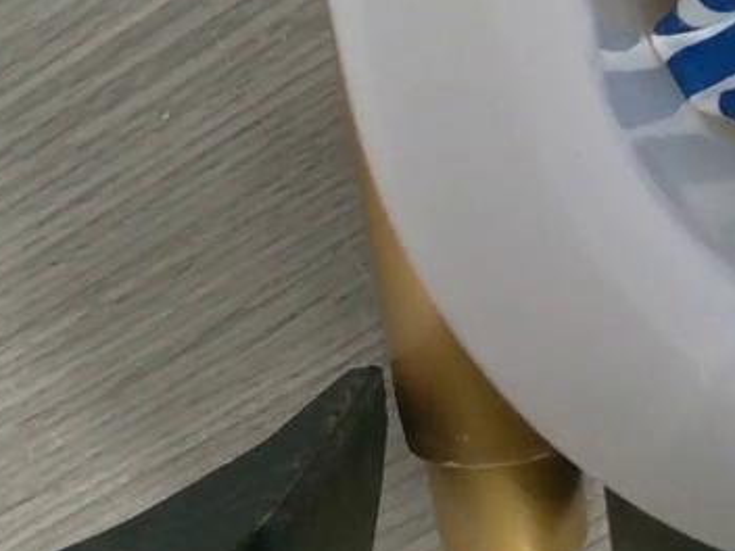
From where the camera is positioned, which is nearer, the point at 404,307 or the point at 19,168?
the point at 404,307

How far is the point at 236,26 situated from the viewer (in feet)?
0.502

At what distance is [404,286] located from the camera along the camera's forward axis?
131mm

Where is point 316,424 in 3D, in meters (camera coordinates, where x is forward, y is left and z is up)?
(0.121, 0.006, -0.020)

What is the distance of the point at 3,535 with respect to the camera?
174 millimetres

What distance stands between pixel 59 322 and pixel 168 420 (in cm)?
2.5

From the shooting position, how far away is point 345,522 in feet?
0.354

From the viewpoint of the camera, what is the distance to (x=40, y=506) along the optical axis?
173 millimetres

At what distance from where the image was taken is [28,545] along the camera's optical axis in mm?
174

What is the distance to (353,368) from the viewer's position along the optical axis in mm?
160

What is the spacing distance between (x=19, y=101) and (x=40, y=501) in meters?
0.071

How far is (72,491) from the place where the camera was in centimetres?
17.1

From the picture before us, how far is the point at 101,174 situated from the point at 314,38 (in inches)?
1.68

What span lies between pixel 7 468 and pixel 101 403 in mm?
22

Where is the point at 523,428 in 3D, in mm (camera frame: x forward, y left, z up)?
(129, -23, -22)

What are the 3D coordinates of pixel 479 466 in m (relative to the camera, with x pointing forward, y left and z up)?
(0.130, -0.017, -0.028)

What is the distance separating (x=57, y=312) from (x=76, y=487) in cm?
3.2

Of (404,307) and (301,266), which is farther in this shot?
(301,266)

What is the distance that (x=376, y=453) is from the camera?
13.3 cm

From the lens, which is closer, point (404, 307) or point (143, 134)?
point (404, 307)

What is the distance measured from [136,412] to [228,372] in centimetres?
1.8
